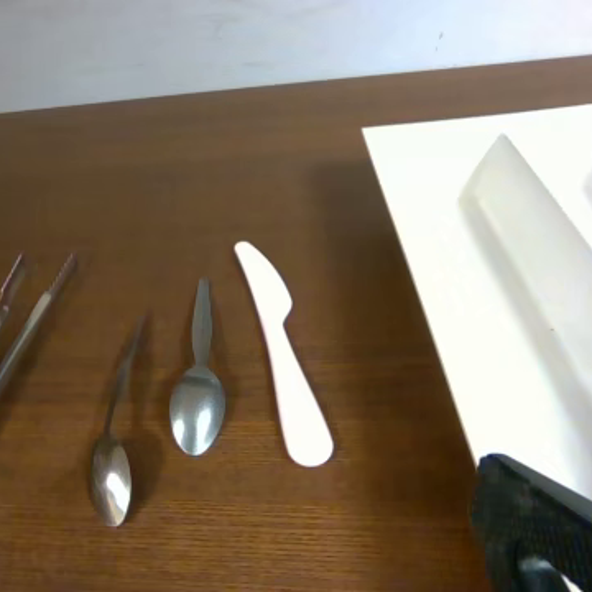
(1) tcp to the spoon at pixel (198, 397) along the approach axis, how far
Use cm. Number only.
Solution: 15.2
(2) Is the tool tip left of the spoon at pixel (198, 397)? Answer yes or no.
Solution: No.
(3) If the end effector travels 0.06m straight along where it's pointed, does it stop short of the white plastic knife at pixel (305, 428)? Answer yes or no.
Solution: Yes.
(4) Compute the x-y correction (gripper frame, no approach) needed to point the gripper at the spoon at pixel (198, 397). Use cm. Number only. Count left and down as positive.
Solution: (1.3, 9.3)
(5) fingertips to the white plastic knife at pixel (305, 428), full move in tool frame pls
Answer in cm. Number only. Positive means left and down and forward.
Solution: (-4.1, 10.3, 13.9)
